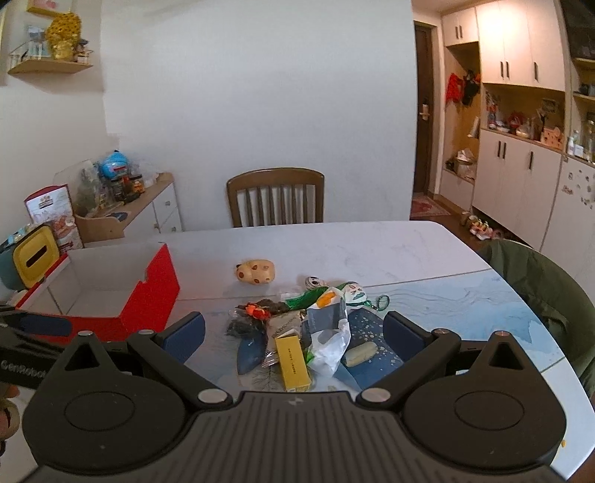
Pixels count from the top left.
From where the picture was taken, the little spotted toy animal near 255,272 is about 512 millimeters away.
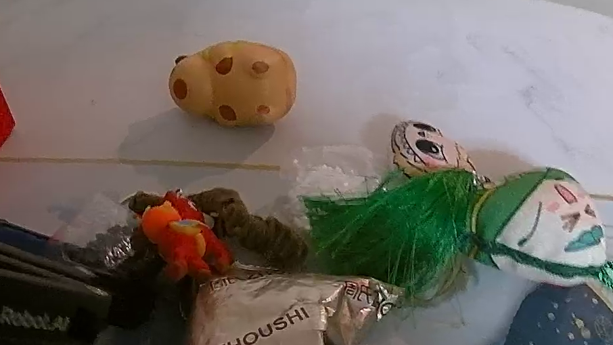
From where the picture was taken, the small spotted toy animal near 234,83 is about 262 millimeters away.
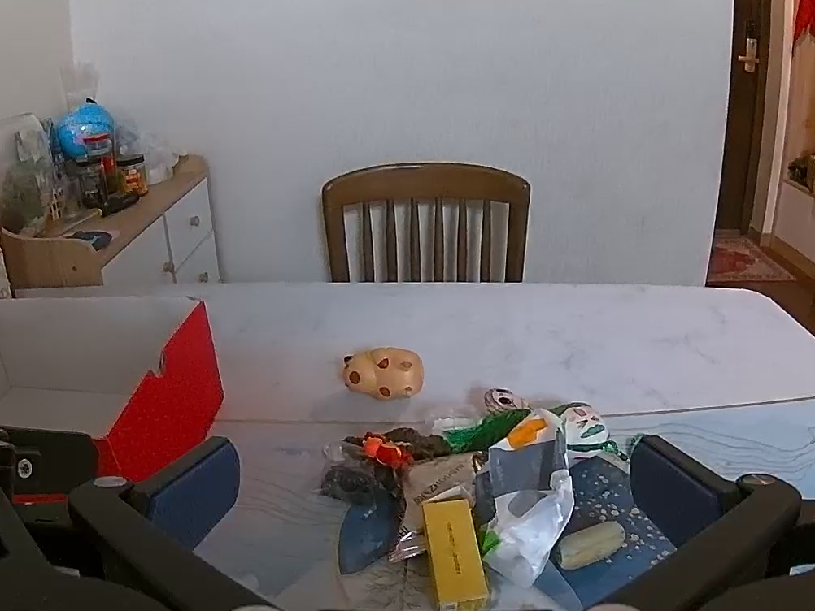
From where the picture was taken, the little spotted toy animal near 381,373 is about 550 millimeters away.
